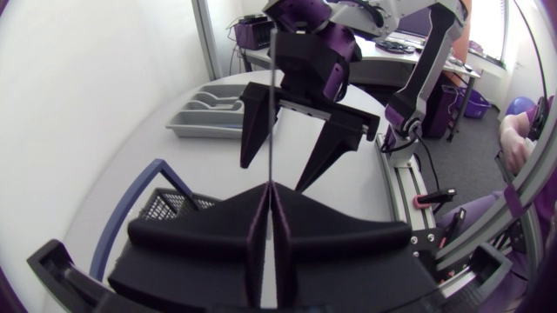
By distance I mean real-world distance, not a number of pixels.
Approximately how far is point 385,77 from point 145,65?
2466 millimetres

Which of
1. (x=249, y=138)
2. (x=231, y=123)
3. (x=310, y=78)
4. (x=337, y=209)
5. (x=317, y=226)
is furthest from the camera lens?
(x=231, y=123)

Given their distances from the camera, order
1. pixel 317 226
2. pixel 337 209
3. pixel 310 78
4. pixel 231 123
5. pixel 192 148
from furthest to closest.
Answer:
pixel 231 123 → pixel 192 148 → pixel 337 209 → pixel 310 78 → pixel 317 226

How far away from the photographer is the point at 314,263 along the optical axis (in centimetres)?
3.8

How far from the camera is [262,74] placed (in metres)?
0.92

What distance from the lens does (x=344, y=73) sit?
0.20 metres

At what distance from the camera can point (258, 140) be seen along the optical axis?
8.90 inches

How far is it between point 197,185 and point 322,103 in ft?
1.25

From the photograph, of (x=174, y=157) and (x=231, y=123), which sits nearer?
(x=174, y=157)

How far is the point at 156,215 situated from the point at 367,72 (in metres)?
2.51

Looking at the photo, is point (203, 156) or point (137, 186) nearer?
point (137, 186)

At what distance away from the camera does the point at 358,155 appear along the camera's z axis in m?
0.47

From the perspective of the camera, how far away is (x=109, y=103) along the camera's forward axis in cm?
56.3

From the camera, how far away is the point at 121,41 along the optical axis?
0.56m

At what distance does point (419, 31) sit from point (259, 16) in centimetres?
142.2

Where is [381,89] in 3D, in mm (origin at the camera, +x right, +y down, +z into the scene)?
(1361, -634, 2082)

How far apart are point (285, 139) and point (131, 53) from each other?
748 mm

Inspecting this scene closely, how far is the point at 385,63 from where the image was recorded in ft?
6.42

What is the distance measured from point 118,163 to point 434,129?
2192 millimetres

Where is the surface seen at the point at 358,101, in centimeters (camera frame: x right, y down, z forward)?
(31.8, -14.7, 65.4)

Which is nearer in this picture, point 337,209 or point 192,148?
point 337,209

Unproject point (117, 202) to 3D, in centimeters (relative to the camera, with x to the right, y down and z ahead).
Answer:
(-44.3, 17.5, 42.5)

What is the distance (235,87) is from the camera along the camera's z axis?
2.464 ft
